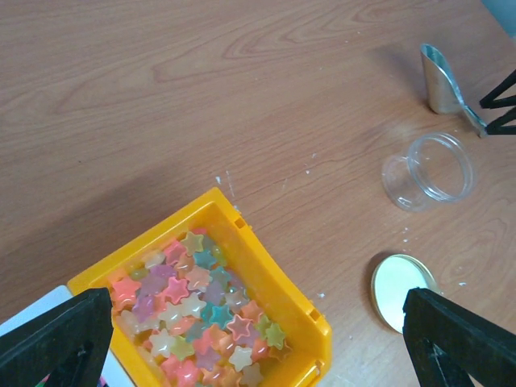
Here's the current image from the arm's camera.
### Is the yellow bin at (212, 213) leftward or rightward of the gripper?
Left.

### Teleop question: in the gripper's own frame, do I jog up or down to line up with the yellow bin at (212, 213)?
Down.

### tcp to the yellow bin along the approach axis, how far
About 15 centimeters.

